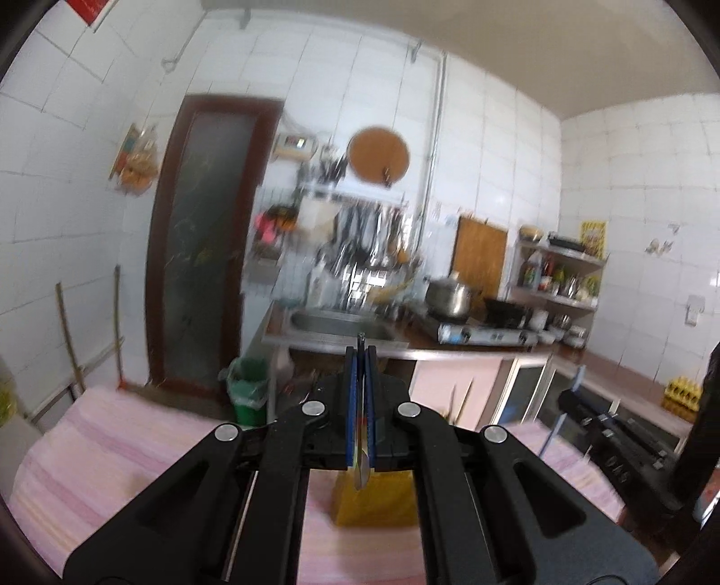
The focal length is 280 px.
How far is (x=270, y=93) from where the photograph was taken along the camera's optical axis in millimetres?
1285

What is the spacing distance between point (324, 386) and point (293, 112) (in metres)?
1.666

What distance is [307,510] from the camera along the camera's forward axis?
0.943ft

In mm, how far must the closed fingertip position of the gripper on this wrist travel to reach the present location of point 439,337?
1125

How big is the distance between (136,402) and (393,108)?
1.832 metres

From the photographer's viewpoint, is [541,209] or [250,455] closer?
[250,455]

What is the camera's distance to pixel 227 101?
1235 mm

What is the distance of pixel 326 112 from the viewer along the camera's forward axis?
1.382m

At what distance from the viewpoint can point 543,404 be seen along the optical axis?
51.27 inches

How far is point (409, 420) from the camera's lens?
70 mm

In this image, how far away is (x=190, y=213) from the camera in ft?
4.363

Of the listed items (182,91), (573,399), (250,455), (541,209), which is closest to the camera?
(250,455)

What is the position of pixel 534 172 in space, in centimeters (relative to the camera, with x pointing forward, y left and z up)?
(179.7, -142.0, 93.1)

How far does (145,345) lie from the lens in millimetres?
1358

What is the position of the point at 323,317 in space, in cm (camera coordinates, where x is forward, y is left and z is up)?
(134.4, 17.7, -14.7)

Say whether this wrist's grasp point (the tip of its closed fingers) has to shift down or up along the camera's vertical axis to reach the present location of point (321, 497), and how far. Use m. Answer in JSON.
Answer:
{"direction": "down", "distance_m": 0.273}

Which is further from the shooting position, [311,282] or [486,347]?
[311,282]

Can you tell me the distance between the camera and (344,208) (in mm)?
1443

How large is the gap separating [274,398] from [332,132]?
1.437 m

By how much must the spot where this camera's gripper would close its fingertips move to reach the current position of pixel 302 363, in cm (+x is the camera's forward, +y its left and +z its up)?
(98.6, 24.0, -28.5)

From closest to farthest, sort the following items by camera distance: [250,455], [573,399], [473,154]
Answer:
[250,455] → [573,399] → [473,154]

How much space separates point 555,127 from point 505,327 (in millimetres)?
2051

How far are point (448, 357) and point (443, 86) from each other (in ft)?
5.635

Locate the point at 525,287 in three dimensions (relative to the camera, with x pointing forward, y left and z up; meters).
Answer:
(1.744, -1.184, -0.007)

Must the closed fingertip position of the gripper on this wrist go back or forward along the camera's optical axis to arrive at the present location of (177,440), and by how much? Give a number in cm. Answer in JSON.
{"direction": "forward", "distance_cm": 20.1}

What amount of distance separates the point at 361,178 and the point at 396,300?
28.78 inches

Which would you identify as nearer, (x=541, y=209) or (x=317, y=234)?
(x=317, y=234)
